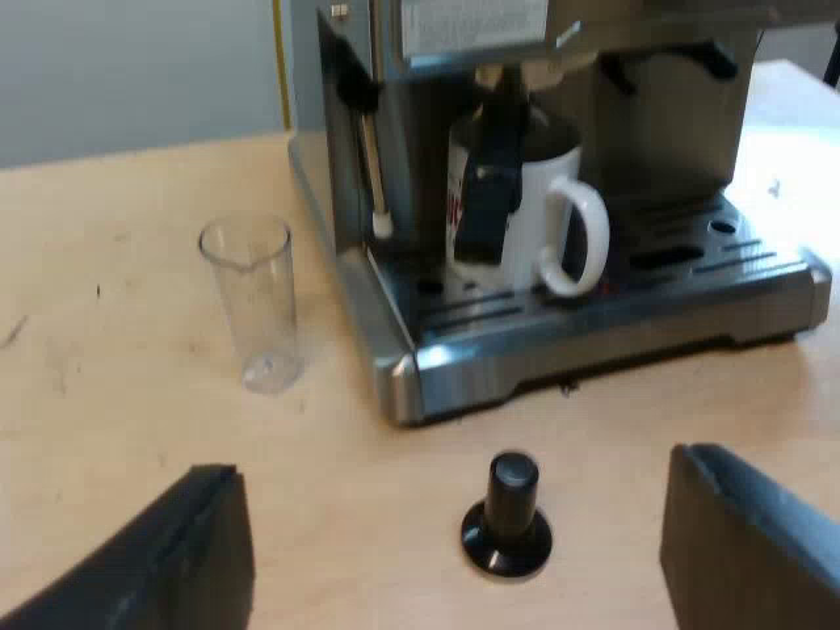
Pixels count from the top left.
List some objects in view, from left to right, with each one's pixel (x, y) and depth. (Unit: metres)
1. clear glass cup: [251, 256], 0.484 m
2. black portafilter: [492, 176], 0.354 m
3. black coffee tamper: [505, 534], 0.409 m
4. white mug: [536, 234], 0.483 m
5. silver espresso machine: [655, 91], 0.541 m

